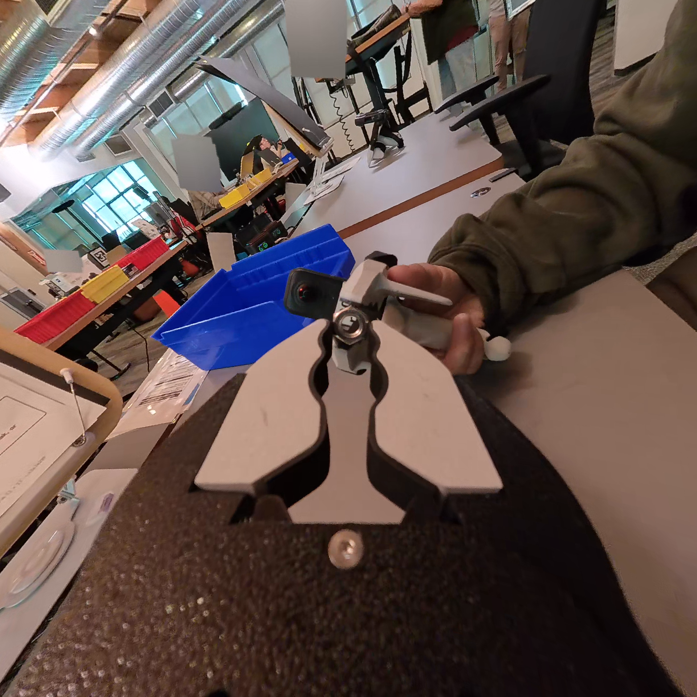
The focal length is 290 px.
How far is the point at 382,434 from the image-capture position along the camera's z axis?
0.243 feet

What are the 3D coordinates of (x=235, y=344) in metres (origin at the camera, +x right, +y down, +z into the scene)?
(-0.169, -0.006, 0.435)

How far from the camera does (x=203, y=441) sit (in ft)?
0.236

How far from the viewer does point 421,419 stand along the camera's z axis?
0.078 meters

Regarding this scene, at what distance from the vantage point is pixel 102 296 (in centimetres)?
163.8

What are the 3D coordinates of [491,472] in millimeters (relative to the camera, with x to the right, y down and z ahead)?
(32, 28, 65)

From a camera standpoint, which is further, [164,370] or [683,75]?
[164,370]

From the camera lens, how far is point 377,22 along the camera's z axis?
82.11 inches

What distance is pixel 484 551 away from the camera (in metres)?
0.049

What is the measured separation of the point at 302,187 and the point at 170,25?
10.028 feet

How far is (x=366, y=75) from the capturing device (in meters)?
2.269

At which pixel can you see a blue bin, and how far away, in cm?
[226,320], 39.0 cm

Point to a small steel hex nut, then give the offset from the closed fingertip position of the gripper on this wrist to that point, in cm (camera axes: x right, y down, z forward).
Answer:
(348,325), offset (0.0, 0.0, -0.7)

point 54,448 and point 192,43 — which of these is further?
point 192,43

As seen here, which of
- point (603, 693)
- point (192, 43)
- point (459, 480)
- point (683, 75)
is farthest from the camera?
point (192, 43)

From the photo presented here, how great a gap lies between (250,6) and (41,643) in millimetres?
7226

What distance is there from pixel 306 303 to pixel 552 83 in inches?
44.97

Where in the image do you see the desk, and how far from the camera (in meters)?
(584, 396), 0.212 meters

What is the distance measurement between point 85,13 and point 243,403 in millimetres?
4678

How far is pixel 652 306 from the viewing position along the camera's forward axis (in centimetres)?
23.6
